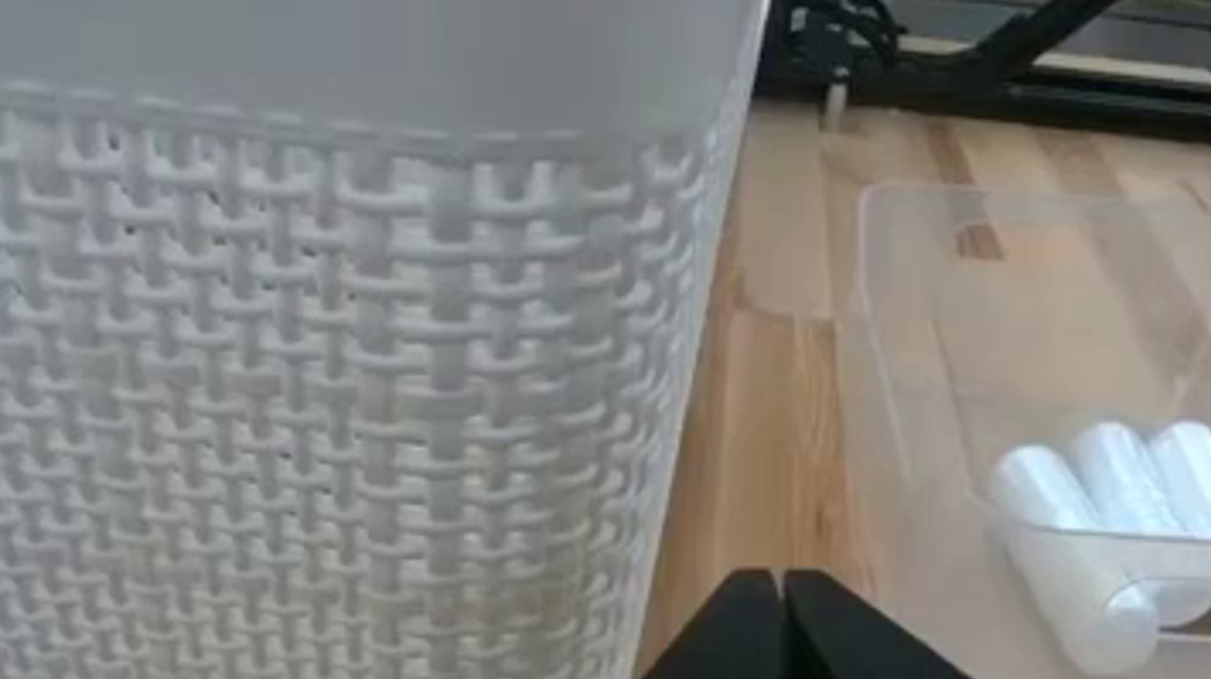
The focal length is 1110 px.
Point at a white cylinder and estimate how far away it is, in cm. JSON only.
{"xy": [1096, 605], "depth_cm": 30.2}
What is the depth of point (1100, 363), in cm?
45.7
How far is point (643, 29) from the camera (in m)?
0.100
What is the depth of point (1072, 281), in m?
0.520
